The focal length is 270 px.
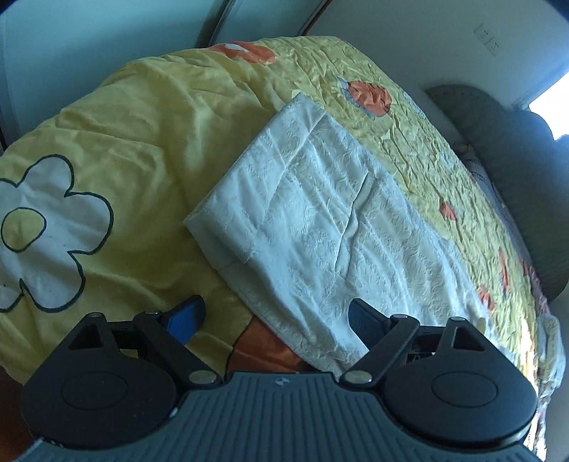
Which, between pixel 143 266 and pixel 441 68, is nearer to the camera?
pixel 143 266

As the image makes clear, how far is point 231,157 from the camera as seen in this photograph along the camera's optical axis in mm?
201

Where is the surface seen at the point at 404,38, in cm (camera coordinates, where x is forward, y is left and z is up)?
(101.9, -67.0, 108.5)

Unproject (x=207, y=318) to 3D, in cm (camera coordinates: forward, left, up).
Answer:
(14.7, 4.3, -4.8)

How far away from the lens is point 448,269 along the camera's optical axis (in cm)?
28.2

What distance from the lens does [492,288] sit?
0.444 metres

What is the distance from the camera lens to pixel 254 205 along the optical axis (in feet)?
0.522

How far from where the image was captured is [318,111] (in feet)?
0.784

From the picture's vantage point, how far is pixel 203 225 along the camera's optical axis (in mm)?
142

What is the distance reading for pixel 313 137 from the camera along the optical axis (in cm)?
23.1

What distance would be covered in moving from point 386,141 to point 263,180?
0.301 meters

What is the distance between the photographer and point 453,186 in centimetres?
50.9

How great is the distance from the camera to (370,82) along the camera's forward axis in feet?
1.630

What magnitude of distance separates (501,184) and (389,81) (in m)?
1.247

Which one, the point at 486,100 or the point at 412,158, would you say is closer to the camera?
the point at 412,158

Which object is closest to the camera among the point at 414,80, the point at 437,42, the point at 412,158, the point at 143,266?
the point at 143,266

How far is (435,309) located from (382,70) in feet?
4.819

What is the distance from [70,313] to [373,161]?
283mm

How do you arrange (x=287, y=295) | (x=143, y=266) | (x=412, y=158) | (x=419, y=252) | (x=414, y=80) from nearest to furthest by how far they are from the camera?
(x=143, y=266)
(x=287, y=295)
(x=419, y=252)
(x=412, y=158)
(x=414, y=80)

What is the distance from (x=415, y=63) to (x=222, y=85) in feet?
4.688

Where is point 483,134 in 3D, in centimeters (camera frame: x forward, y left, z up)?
(111.3, -116.7, 59.7)

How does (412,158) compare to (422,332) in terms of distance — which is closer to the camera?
(422,332)

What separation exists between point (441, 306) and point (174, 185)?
11.43 inches
